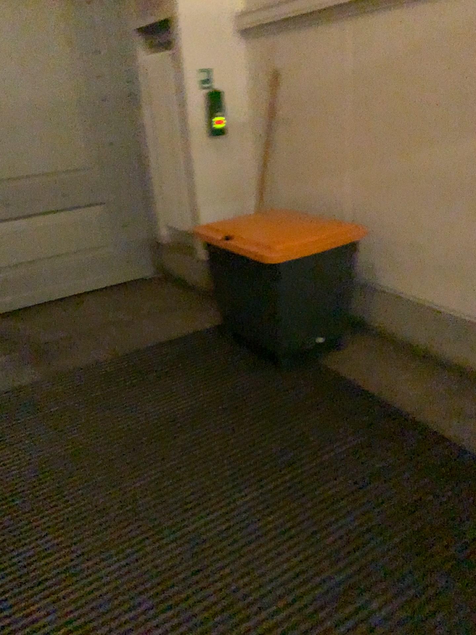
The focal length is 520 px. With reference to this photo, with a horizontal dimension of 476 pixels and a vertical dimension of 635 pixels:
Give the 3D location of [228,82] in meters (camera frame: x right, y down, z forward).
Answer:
(-0.06, -1.48, 3.38)

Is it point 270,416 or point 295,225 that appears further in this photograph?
point 295,225

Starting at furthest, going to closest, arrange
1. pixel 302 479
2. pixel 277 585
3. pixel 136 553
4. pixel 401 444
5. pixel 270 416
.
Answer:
pixel 270 416, pixel 401 444, pixel 302 479, pixel 136 553, pixel 277 585

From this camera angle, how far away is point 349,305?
2.81m

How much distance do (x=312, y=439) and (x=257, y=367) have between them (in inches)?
26.5

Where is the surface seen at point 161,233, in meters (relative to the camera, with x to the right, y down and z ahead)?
(-0.61, -0.63, 4.23)

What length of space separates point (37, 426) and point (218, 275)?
1329 millimetres

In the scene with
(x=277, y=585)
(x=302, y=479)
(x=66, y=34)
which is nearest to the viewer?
(x=277, y=585)

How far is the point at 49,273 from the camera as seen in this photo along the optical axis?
390 cm

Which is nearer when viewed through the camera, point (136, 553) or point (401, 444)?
point (136, 553)

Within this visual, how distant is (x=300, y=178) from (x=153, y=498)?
2.26m

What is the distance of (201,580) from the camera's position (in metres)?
1.60

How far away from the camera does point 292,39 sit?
312 cm

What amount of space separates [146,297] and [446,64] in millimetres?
2467

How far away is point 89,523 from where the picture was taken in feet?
6.04

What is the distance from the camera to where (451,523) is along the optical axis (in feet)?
5.66

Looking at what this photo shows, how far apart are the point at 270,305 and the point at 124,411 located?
2.90 ft

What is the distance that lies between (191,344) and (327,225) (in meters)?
1.07

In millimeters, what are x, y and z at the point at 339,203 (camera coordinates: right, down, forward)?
(615, -641, 3121)

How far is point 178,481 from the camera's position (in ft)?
6.60

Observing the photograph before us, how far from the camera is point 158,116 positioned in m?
3.90

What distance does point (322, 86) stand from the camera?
2994 millimetres

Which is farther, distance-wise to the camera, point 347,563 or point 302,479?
point 302,479
